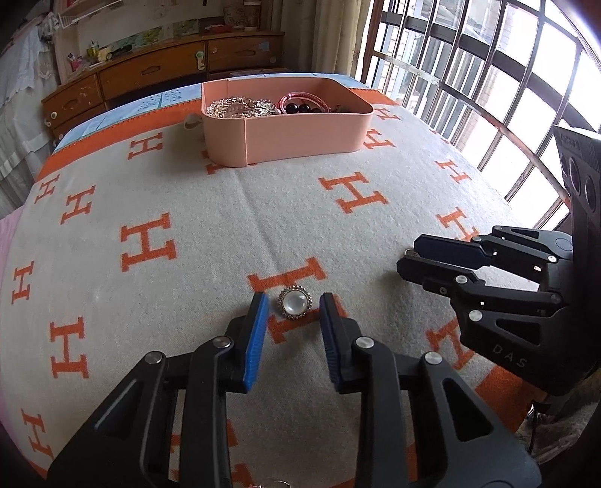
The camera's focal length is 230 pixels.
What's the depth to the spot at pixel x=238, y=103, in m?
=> approximately 0.223 m
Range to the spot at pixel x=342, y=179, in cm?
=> approximately 20.3 cm
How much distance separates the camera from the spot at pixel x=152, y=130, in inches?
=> approximately 9.5 in
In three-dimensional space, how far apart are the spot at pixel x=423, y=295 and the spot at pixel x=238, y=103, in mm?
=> approximately 257 mm
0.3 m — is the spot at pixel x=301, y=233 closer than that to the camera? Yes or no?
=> yes
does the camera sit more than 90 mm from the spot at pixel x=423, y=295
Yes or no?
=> yes
